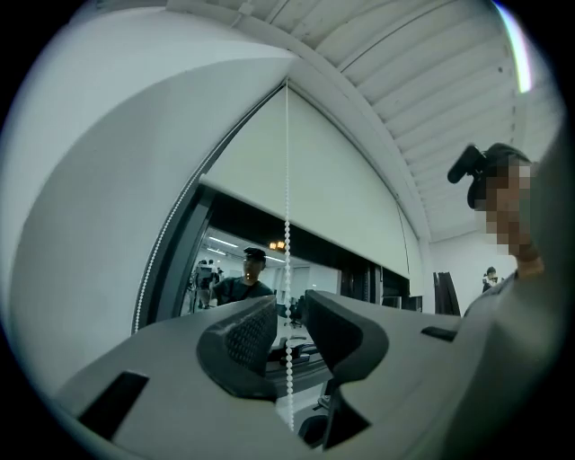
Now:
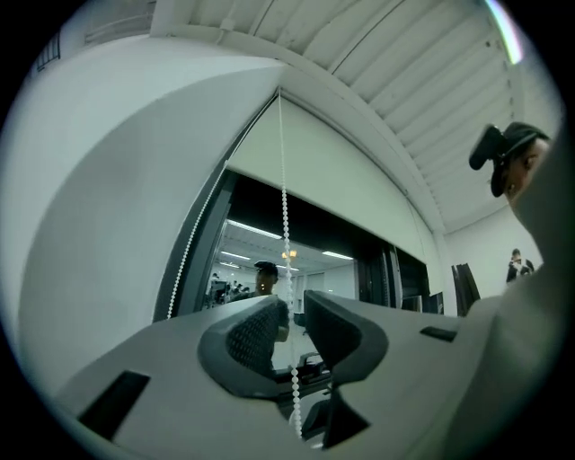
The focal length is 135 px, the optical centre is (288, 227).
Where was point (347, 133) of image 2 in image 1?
[347, 132]
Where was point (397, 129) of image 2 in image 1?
[396, 135]
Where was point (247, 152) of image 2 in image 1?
[247, 136]
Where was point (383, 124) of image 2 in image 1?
[383, 128]
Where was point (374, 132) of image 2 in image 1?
[373, 135]
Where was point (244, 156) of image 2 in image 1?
[244, 139]
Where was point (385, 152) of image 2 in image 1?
[382, 156]
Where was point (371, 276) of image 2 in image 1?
[354, 275]
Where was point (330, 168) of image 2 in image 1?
[325, 162]
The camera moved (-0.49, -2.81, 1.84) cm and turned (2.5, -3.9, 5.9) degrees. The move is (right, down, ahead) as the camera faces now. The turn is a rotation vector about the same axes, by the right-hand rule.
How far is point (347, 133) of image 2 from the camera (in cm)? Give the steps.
In image 1: (347, 132)
Lens distortion: too large to triangulate
Depth ≈ 83.1 cm
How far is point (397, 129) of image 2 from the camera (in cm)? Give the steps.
In image 1: (396, 135)
Lens distortion: too large to triangulate
Depth ≈ 92.7 cm
